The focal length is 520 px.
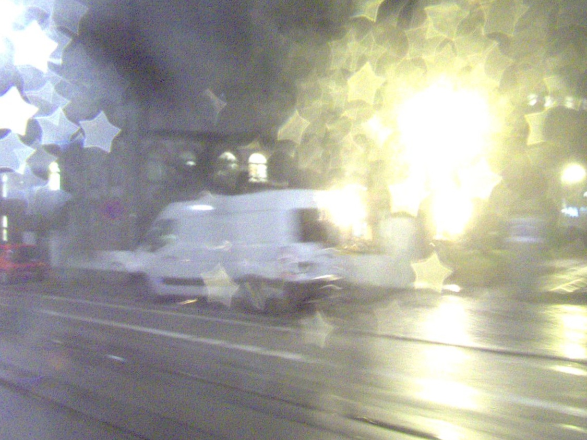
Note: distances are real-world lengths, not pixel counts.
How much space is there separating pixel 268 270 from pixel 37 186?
3497 centimetres

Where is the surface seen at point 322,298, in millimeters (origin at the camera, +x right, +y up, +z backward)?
(545, -1502, -10317)

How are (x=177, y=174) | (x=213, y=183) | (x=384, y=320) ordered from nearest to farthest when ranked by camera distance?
(x=384, y=320), (x=213, y=183), (x=177, y=174)

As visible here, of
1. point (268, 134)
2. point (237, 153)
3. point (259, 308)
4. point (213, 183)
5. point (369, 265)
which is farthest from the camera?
point (237, 153)

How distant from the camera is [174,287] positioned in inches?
465

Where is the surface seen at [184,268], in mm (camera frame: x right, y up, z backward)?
(-2465, -1074, -11591)

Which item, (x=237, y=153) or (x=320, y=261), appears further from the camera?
(x=237, y=153)

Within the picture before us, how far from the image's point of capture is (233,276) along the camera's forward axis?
10.8m

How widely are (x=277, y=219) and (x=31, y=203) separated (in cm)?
3548

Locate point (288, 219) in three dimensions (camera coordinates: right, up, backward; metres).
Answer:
(-0.12, 0.01, -10.06)

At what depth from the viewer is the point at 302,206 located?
1038cm

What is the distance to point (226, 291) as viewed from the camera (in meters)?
10.9

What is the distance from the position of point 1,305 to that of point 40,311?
229 cm

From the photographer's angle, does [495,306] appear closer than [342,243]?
No

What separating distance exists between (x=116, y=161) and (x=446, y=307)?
88.1ft

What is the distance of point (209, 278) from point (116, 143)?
2371cm

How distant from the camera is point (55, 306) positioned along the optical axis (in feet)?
40.7

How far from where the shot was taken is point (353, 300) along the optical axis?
10642mm

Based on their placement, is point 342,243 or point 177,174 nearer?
point 342,243

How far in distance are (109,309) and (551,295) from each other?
9.98 metres

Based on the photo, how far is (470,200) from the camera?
5726 cm

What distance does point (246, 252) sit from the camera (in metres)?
10.6

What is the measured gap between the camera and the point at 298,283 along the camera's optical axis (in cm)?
1010
